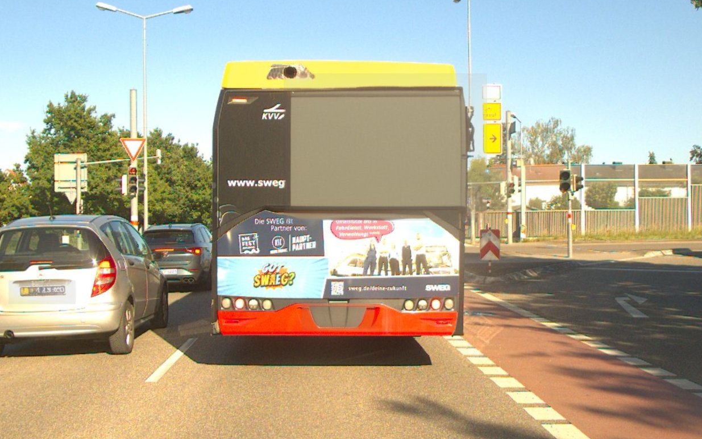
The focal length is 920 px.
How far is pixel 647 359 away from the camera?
34.0 ft

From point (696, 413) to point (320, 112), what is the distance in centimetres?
427

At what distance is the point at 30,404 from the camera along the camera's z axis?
25.5ft

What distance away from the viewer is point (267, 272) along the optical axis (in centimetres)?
904

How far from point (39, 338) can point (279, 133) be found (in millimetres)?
3741

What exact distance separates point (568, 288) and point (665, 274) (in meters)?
5.75

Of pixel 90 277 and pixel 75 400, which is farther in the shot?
pixel 90 277

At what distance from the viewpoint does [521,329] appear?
13.1 metres

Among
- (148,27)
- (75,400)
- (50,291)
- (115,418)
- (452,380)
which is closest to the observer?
(115,418)

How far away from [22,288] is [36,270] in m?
0.25

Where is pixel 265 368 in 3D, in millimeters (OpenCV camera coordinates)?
(-891, 1468, 9491)

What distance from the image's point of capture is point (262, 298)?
901cm

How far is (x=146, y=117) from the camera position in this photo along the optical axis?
32.7 meters

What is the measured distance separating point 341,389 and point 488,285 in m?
13.6

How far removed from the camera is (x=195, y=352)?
10.5m

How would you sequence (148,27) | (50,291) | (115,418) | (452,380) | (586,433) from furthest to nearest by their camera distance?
(148,27) > (50,291) > (452,380) > (115,418) > (586,433)

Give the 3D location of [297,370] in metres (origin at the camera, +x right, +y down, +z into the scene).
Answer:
(-0.55, 1.47, 9.35)

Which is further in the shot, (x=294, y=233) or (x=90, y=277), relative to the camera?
(x=90, y=277)

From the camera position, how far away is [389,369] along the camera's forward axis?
9511 mm

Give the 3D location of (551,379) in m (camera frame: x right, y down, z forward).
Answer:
(1.97, 1.49, 9.03)

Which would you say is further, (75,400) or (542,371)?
(542,371)

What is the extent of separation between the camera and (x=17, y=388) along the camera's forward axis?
863 cm

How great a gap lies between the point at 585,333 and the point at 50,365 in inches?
278
